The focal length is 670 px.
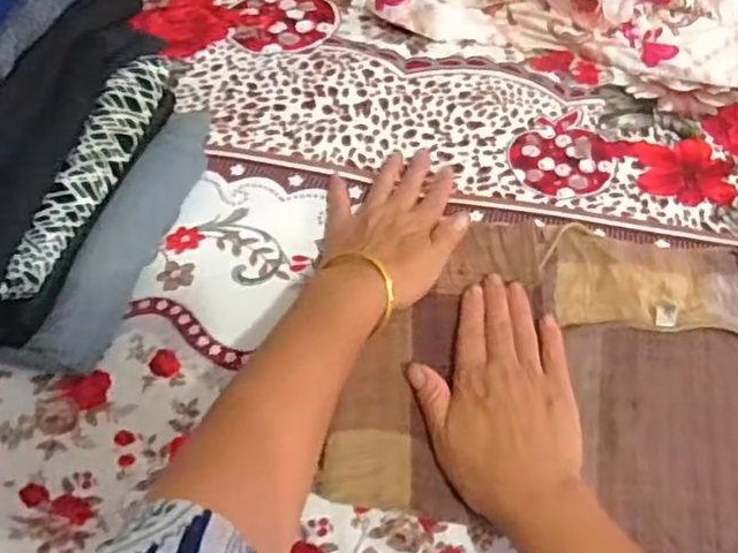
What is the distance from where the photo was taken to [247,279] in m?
0.49

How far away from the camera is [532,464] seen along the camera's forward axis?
1.250ft

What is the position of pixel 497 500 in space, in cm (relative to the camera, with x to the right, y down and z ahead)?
(7.2, 12.0, 37.6)

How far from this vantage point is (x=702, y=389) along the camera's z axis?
1.380ft

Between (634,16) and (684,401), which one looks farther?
(634,16)

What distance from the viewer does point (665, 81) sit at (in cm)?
58.7

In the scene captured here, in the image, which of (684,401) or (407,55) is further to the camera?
(407,55)

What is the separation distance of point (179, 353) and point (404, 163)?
0.22 meters

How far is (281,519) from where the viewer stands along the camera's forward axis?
1.043 ft

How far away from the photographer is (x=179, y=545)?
27.4 cm

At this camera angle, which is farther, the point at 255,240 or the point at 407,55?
the point at 407,55

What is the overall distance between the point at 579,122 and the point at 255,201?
284 millimetres

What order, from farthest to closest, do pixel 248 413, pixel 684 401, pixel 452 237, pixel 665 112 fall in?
1. pixel 665 112
2. pixel 452 237
3. pixel 684 401
4. pixel 248 413

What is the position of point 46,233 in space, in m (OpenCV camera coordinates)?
(-0.185, -0.029, 0.423)

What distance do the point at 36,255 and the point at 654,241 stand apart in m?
0.42

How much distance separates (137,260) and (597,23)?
458 millimetres

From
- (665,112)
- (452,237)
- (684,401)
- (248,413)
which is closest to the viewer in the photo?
(248,413)

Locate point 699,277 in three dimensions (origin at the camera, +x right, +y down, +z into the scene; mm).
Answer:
(242, 1, 461)

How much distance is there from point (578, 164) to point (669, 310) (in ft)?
0.51

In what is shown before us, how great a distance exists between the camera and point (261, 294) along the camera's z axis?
48.3 cm

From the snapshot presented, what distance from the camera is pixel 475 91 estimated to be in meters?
0.58

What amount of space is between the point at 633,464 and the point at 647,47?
397 millimetres

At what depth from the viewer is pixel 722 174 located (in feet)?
1.73
